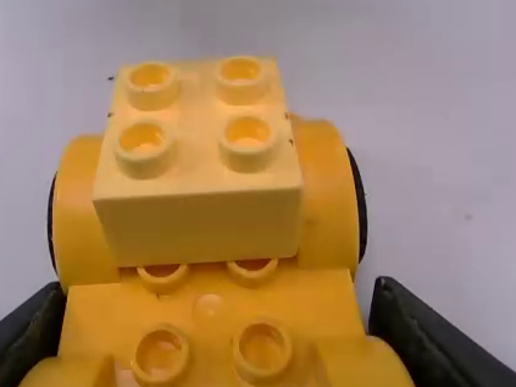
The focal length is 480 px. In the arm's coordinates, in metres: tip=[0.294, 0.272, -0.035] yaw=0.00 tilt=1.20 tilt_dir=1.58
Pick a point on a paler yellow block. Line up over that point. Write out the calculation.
Paler yellow block: at (200, 225)
Spot straight below the gripper: (223, 308)
Offset right in the picture: about -0.003 m
Offset up in the picture: about 0.001 m
Picture right, in the arm's axes = (cos(yaw), sin(yaw)) = (cos(0.00), sin(0.00)) = (1.000, 0.000)
Picture up, in the arm's axes = (-sin(yaw), cos(yaw)) = (0.000, 1.000)
Move = offset right * picture right + offset up * picture up = -0.003 * (1.000, 0.000) + 0.001 * (0.000, 1.000) = (-0.003, 0.001) m
Goal = tip + move = (0.294, 0.272) + (-0.003, 0.001) = (0.291, 0.273) m
Distance to move = sqrt((-0.003)^2 + 0.001^2) = 0.003 m
Already lined up (within 0.02 m)? 0.003 < 0.02, so yes
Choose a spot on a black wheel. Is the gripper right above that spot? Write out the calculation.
Black wheel: at (361, 206)
Spot straight below the gripper: (223, 308)
Offset right in the picture: about 0.027 m
Offset up in the picture: about 0.014 m
Picture right, in the arm's axes = (cos(yaw), sin(yaw)) = (cos(0.00), sin(0.00)) = (1.000, 0.000)
Picture up, in the arm's axes = (-sin(yaw), cos(yaw)) = (0.000, 1.000)
Move = offset right * picture right + offset up * picture up = 0.027 * (1.000, 0.000) + 0.014 * (0.000, 1.000) = (0.027, 0.014) m
Goal = tip + move = (0.294, 0.272) + (0.027, 0.014) = (0.321, 0.286) m
Distance to move = sqrt(0.027^2 + 0.014^2) = 0.030 m
Lined up (within 0.02 m)? 0.030 >= 0.02, so no
